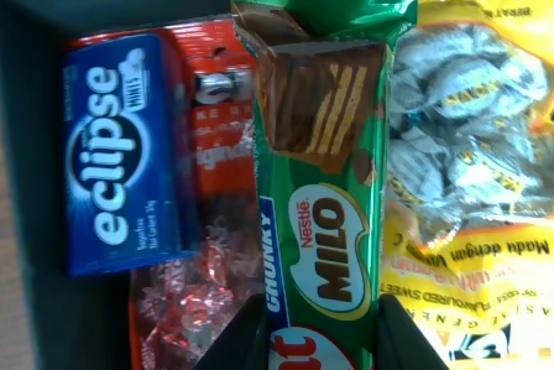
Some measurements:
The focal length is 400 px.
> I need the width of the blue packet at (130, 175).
38 mm
